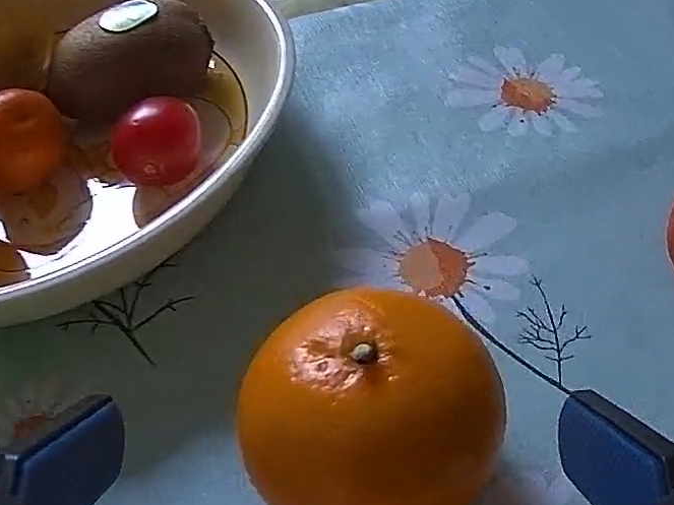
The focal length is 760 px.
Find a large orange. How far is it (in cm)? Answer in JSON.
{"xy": [371, 413], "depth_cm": 14.7}
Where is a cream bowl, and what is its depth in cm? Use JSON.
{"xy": [31, 301], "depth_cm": 19.0}
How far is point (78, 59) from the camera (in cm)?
25.7
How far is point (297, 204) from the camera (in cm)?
25.2
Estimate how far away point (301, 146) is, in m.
0.272
